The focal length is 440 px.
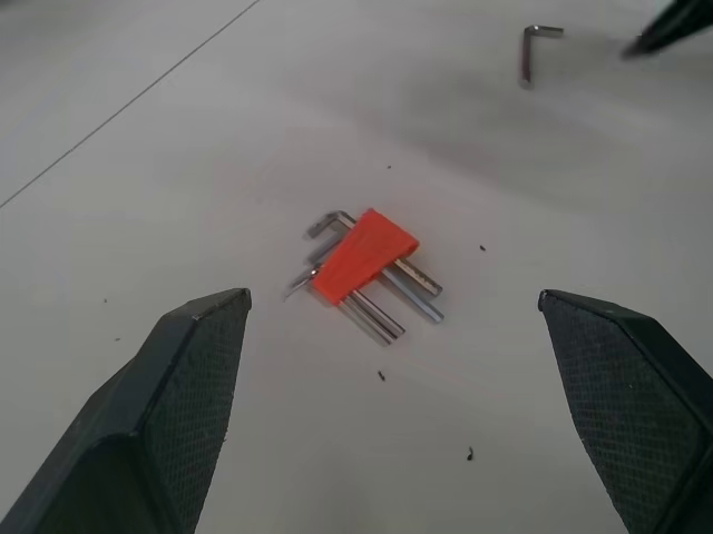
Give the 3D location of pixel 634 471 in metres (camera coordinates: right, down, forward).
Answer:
(0.045, 0.033, 0.070)

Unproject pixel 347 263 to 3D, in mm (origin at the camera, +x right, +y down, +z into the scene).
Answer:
(-5, -2, 196)

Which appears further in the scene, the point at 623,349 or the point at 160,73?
the point at 160,73

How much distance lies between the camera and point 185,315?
77mm

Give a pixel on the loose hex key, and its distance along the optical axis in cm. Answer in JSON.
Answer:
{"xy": [528, 53], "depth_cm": 28.1}

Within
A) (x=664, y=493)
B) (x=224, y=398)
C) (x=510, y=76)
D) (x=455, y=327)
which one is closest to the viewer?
(x=664, y=493)

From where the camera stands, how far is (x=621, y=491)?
0.072 m

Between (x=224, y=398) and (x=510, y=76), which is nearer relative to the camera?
(x=224, y=398)

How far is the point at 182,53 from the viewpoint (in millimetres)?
284

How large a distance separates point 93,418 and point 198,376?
0.017 meters

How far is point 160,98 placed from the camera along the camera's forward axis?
26.0cm

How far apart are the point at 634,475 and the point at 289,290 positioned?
147 mm

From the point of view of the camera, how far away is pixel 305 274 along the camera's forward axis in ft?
0.650

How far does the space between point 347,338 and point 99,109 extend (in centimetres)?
20.3

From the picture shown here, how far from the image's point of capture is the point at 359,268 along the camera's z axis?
196 millimetres

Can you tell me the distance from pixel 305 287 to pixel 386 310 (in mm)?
37

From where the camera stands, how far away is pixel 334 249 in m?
0.206

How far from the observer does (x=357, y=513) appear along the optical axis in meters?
0.114
